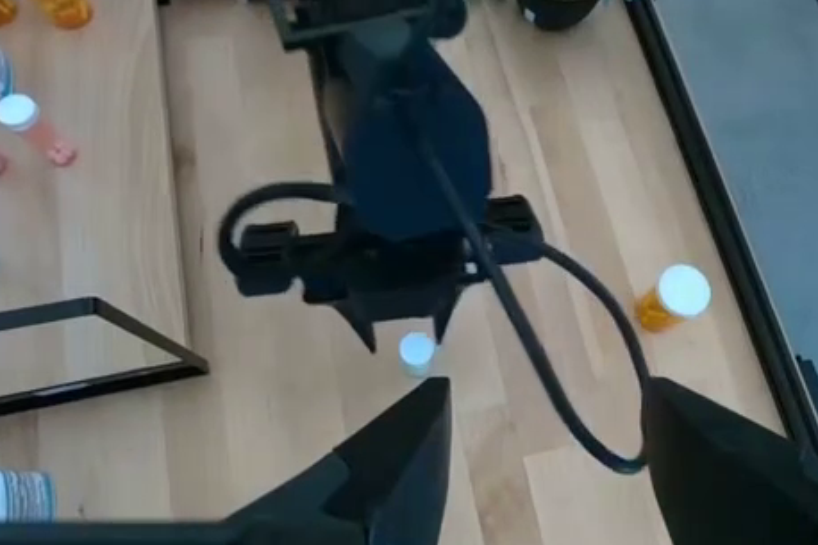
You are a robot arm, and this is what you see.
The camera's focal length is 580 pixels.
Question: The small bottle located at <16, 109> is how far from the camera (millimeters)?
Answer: In this image, the depth of the small bottle located at <16, 109> is roughly 420 mm.

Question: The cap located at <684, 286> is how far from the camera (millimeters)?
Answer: In this image, the depth of the cap located at <684, 286> is roughly 486 mm.

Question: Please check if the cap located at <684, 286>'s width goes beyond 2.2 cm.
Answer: Yes

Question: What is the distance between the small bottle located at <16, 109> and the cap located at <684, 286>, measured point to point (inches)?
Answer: The cap located at <684, 286> lies at a distance from the small bottle located at <16, 109> of about 21.1 in.

